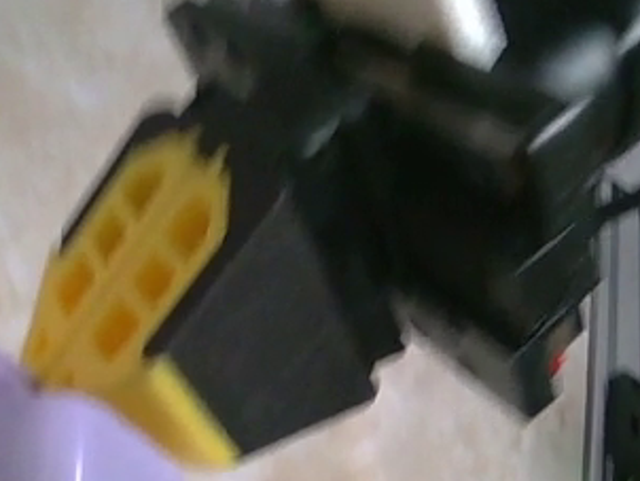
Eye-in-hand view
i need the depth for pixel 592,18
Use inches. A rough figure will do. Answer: 7
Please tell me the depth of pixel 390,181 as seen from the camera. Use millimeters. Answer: 158
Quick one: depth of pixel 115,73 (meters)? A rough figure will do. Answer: 0.52
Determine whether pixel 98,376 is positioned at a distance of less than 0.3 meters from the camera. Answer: yes
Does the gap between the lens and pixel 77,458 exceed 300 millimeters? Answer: no
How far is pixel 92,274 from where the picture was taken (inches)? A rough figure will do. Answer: 7
